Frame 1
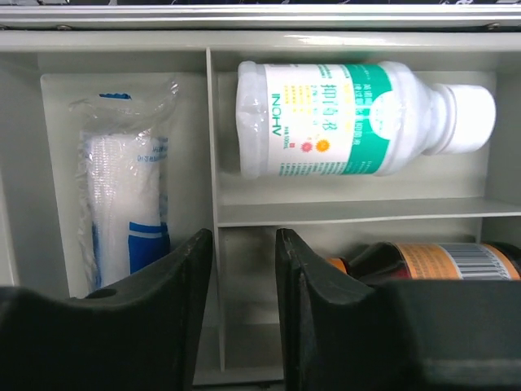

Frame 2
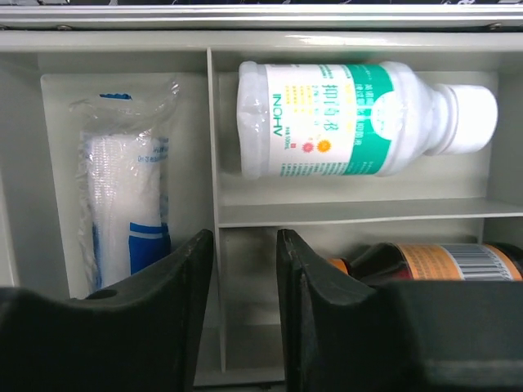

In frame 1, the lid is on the right.
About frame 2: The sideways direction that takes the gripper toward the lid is right.
